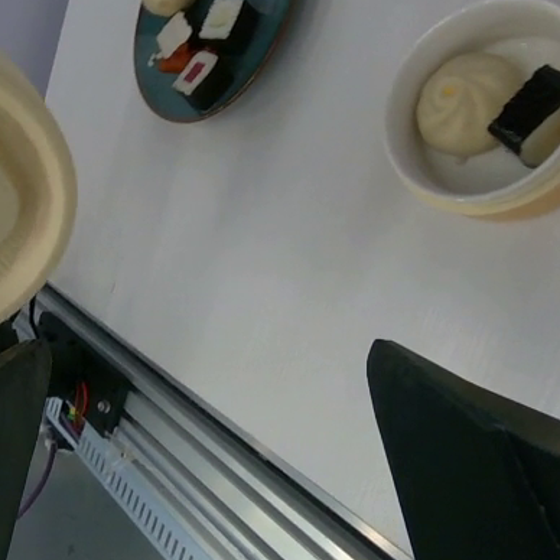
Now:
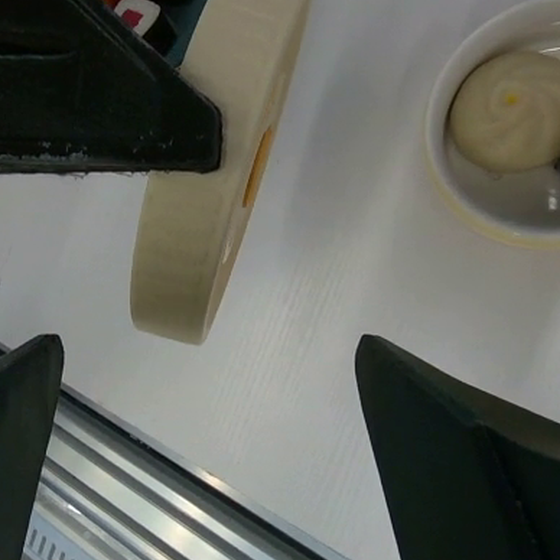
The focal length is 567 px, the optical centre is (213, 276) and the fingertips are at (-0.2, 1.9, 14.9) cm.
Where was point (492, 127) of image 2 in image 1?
[438, 117]
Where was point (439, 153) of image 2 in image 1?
[398, 146]
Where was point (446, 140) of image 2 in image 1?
[414, 135]
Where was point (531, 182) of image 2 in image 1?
[487, 160]
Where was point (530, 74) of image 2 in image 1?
[467, 69]
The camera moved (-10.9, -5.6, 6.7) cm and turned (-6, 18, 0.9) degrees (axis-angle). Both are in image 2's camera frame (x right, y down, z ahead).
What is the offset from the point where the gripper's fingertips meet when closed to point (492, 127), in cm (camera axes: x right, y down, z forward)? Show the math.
In image 1: (438, 117)
Lens distortion: small
With the camera's turn undone = (438, 117) rotated by (6, -18, -0.9) degrees = (250, 62)
Parallax in x = 250 - 492 = -242 px
Pixels from centre = 250 - 213 = 37 px
Depth = (focal length × move right - pixels from centre × move ahead) / parallax = (567 × (-10.9) - 37 × 6.7) / (-242) = (-6180.3 - 247.9) / (-242) = -6428.2 / (-242) = 26.6 cm
Right of the camera = (x - centre x) × depth / focal length = (492 - 213) × 26.6 / 567 = 13.1 cm
Down from the camera = (y - centre y) × depth / focal length = (127 - 276) × 26.6 / 567 = -7.0 cm
From the fingertips = (right, down, depth) - fingertips = (13.1, -7.0, 26.6) - (-0.2, 1.9, 14.9) = (13.3, -8.9, 11.7) cm
Between the fingers? no
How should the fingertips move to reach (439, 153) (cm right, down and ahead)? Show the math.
In image 1: (398, 146)
Lens distortion: small
With the camera's turn undone = (398, 146) rotated by (6, -18, -0.9) degrees = (214, 88)
Parallax in x = 214 - 439 = -225 px
Pixels from centre = 214 - 213 = 1 px
Depth = (focal length × move right - pixels from centre × move ahead) / parallax = (567 × (-10.9) - 1 × 6.7) / (-225) = (-6180.3 - 6.7) / (-225) = -6187 / (-225) = 27.5 cm
Right of the camera = (x - centre x) × depth / focal length = (439 - 213) × 27.5 / 567 = 11.0 cm
Down from the camera = (y - centre y) × depth / focal length = (153 - 276) × 27.5 / 567 = -6.0 cm
From the fingertips = (right, down, depth) - fingertips = (11.0, -6.0, 27.5) - (-0.2, 1.9, 14.9) = (11.2, -7.9, 12.6) cm
Between the fingers? no
